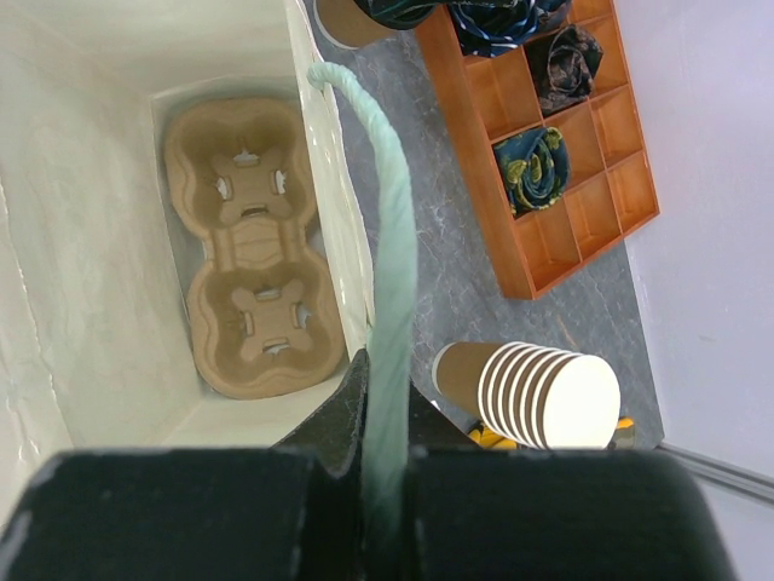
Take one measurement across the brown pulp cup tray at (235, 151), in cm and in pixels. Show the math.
Real size ≈ 20.9 cm
Edges: (221, 100), (277, 394)
Size in the image = √((277 − 221)² + (394 − 100)²) = 299 px
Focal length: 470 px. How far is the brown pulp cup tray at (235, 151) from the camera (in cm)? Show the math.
Distance from the camera = focal length × real size ÷ size in the image = 470 × 20.9 ÷ 299 = 32.9 cm
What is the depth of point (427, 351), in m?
0.505
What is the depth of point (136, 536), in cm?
3.0
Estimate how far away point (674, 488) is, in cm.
3.2
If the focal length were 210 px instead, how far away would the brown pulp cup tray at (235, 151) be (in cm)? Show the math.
Distance from the camera = focal length × real size ÷ size in the image = 210 × 20.9 ÷ 299 = 14.7 cm
